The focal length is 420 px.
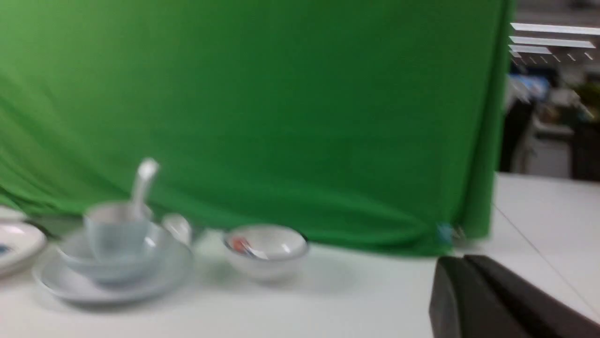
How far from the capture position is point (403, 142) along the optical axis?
25.40 inches

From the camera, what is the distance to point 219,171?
685 millimetres

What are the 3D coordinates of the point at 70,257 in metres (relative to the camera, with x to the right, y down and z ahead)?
(-0.265, 0.089, 0.475)

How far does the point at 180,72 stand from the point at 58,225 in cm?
30.2

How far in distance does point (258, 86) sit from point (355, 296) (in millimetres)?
342

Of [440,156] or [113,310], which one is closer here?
[113,310]

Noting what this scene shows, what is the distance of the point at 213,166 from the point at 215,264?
17.1 cm

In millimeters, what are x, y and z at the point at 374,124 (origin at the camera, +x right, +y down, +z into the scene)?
(99, -79, 646)

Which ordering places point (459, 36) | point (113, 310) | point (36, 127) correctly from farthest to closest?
point (36, 127)
point (459, 36)
point (113, 310)

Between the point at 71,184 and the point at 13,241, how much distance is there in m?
0.155

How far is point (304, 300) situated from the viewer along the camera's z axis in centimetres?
51.6

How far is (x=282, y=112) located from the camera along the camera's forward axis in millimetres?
658

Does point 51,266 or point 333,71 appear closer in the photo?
point 51,266

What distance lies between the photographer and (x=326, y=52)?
635mm

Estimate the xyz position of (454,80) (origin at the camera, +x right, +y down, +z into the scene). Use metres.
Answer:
(0.214, -0.140, 0.625)

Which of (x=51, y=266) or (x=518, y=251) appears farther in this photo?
(x=518, y=251)

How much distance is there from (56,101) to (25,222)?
0.207 meters

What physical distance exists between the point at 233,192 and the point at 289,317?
26.8 cm

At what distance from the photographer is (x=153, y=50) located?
0.665 meters

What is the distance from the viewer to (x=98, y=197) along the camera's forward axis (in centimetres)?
71.7

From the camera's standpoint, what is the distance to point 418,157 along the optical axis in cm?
64.7

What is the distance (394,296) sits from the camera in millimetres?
545

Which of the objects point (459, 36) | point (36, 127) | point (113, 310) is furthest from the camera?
point (36, 127)
